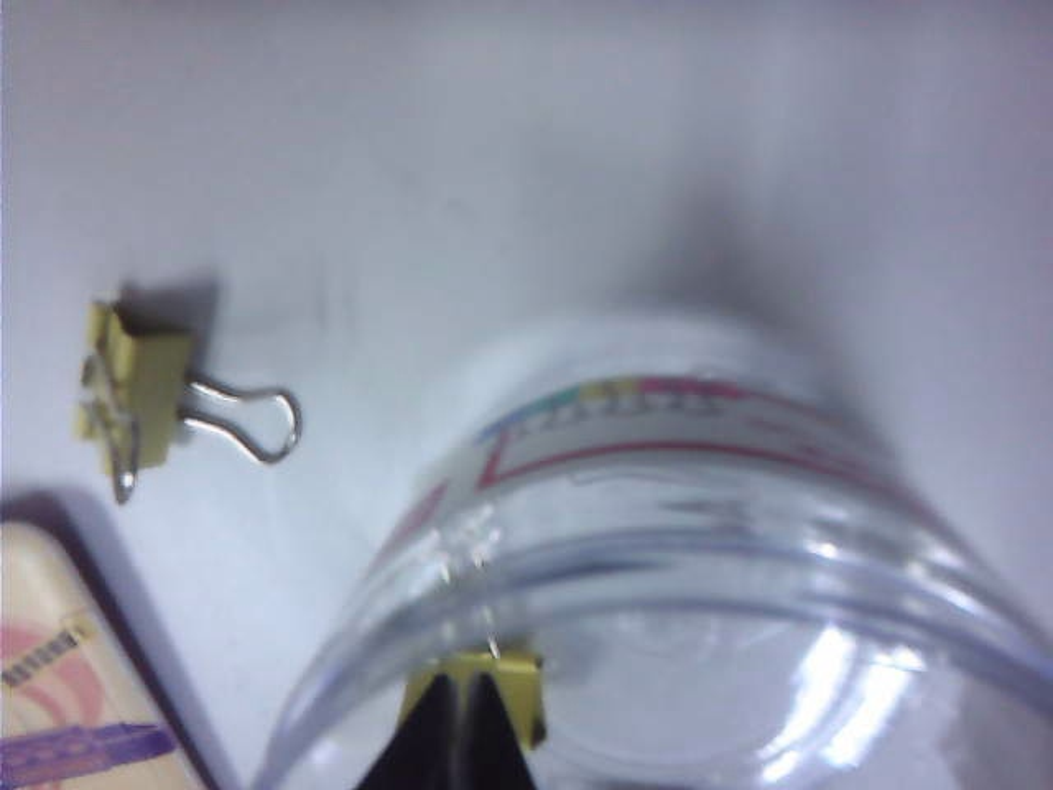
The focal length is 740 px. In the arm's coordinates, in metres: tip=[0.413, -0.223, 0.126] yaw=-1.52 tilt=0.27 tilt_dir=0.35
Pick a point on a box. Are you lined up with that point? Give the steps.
Box: pixel (691, 562)
Going straight down, the gripper lands at: (491, 613)
Error right in the picture ~ 0.030 m
Error up in the picture ~ 0.008 m
Picture right, in the arm's axes = (cos(yaw), sin(yaw)) = (cos(-1.52), sin(-1.52)) = (0.051, -0.999)
Picture up, in the arm's axes = (-sin(yaw), cos(yaw)) = (0.999, 0.051)
Move = error right * picture right + error up * picture up = 0.030 * (0.051, -0.999) + 0.008 * (0.999, 0.051) = (0.010, -0.030) m
New position = tip + move = (0.413, -0.223) + (0.010, -0.030) = (0.423, -0.253) m
Distance to move = sqrt(0.010**2 + (-0.030)**2) = 0.032 m
Lined up (within 0.02 m)? 0.032 >= 0.02, so no
